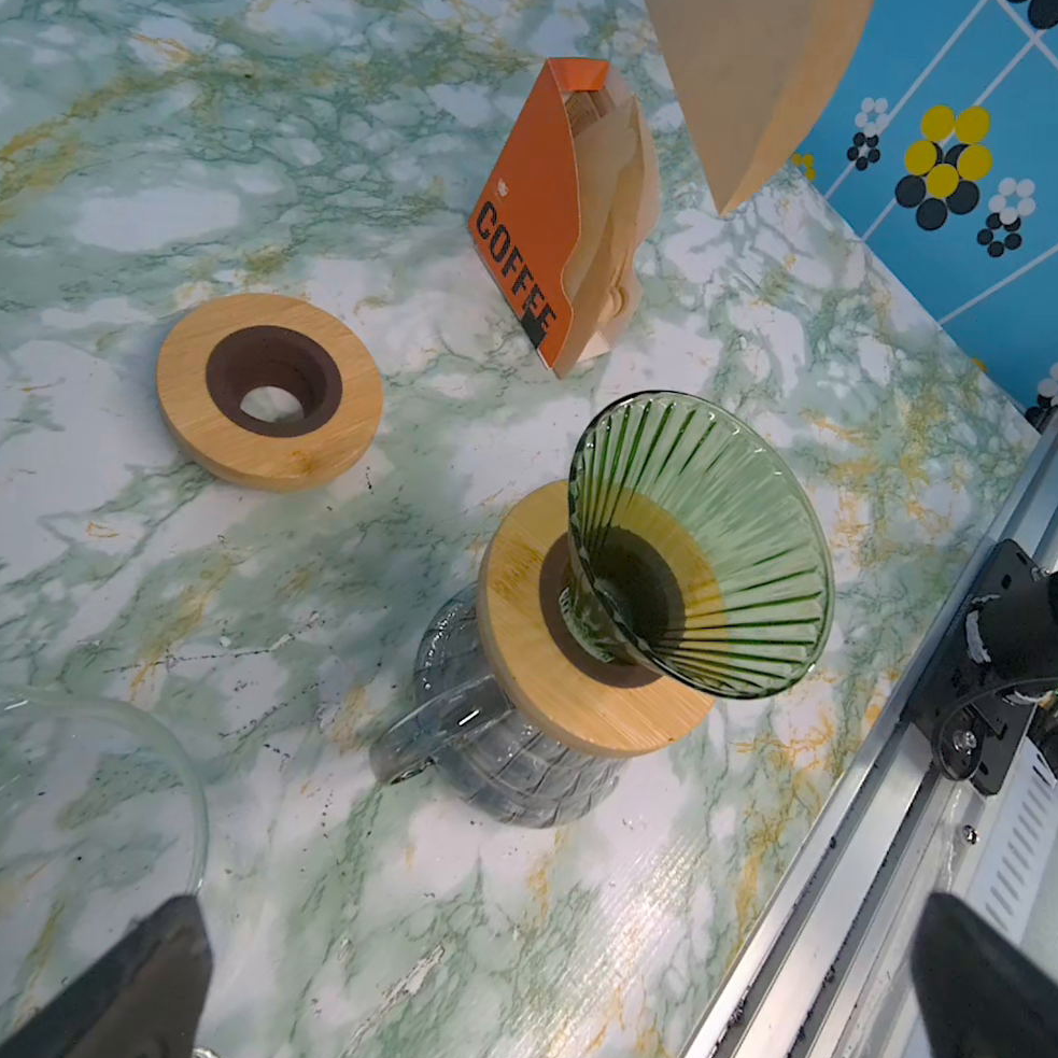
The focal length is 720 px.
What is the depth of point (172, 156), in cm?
40.8
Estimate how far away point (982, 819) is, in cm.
43.2
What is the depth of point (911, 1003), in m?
0.362
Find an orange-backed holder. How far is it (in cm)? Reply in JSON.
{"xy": [565, 206], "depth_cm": 40.1}
